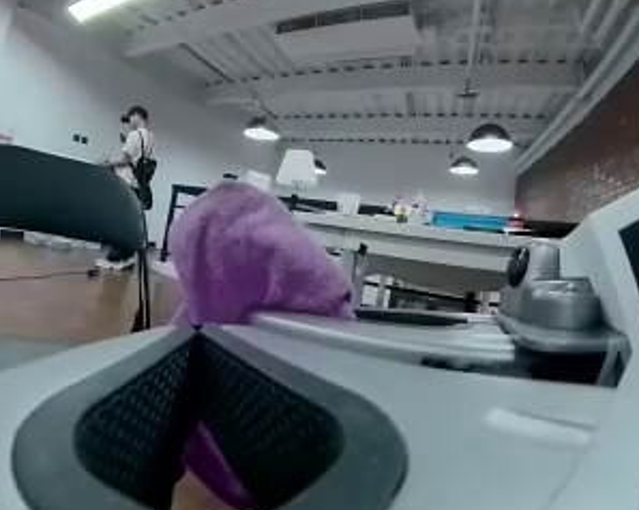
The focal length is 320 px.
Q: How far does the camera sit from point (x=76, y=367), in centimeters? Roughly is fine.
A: 7 cm
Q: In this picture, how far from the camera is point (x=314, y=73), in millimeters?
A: 4243 mm
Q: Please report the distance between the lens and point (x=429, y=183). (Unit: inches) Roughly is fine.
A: 216 in
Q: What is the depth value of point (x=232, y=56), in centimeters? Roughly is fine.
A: 377 cm
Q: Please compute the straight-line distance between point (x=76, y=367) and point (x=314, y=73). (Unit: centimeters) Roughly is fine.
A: 489 cm
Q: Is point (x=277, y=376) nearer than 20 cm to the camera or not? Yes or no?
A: Yes
